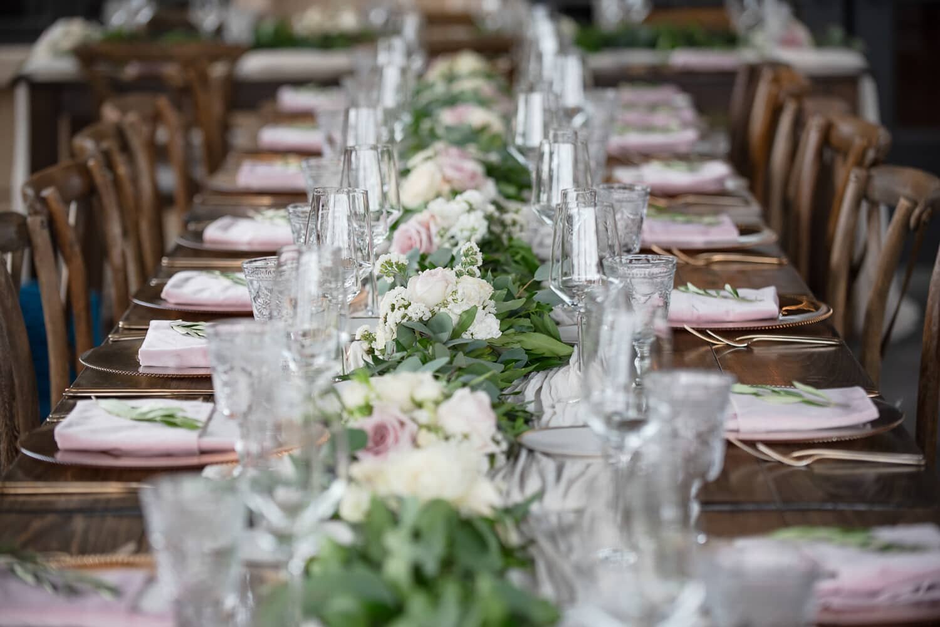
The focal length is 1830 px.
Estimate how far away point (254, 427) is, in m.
1.736
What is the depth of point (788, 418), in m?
2.015
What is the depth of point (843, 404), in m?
2.068
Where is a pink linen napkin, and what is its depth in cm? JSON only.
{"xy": [143, 435], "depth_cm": 198.2}
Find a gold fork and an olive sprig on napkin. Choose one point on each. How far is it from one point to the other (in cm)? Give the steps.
Gold fork: at (825, 454), depth: about 196.8 cm
Olive sprig on napkin: at (150, 414), depth: about 203.4 cm
Difference in the image plane: about 73.8 cm
Depth difference = 203.4 - 196.8 = 6.6 cm
Distance = sqrt(difference in the image plane^2 + depth difference^2) = sqrt(73.8^2 + 6.6^2) = 74.1 cm
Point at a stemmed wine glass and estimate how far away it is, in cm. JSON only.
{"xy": [581, 250], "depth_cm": 221.2}
